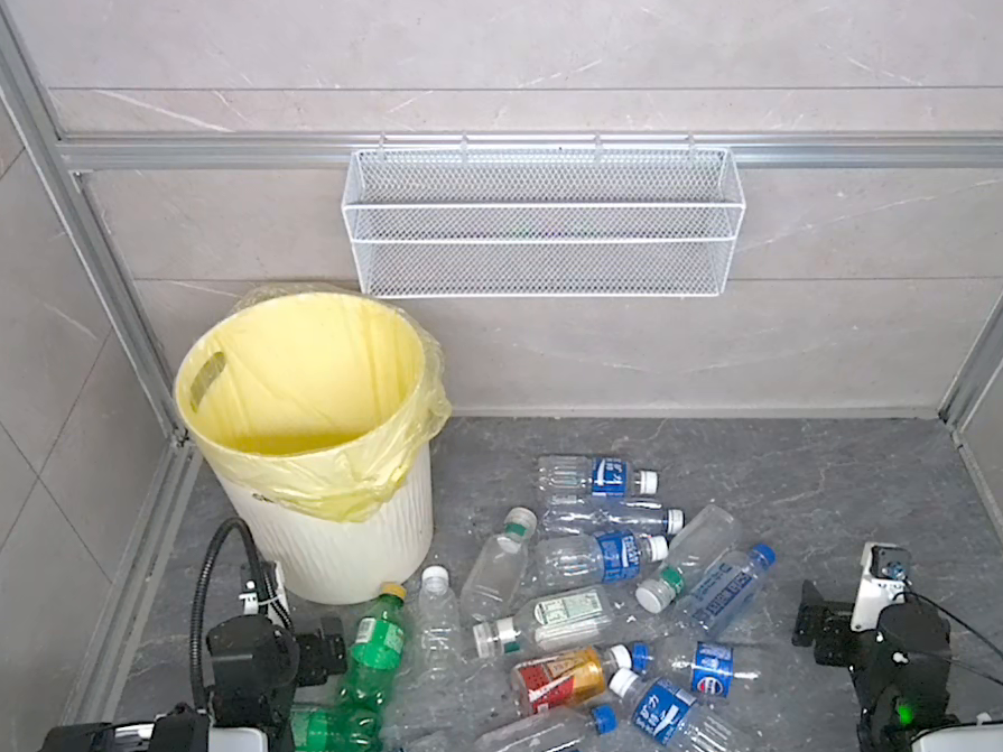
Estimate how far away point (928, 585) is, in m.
1.05
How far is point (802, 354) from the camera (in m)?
1.19
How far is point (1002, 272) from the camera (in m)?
1.09
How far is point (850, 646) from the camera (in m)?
0.84
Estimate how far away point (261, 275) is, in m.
1.08
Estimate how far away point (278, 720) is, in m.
0.77
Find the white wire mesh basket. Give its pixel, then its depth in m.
(606, 242), 0.952 m
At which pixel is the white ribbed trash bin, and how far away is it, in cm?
(308, 554), 92.5 cm
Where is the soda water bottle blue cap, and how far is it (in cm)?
(732, 581), 98.2 cm
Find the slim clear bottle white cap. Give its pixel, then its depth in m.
(443, 659), 0.973 m
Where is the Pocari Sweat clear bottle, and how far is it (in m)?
(577, 558), 1.054 m
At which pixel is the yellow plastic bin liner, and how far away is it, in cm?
(325, 401), 103.3 cm
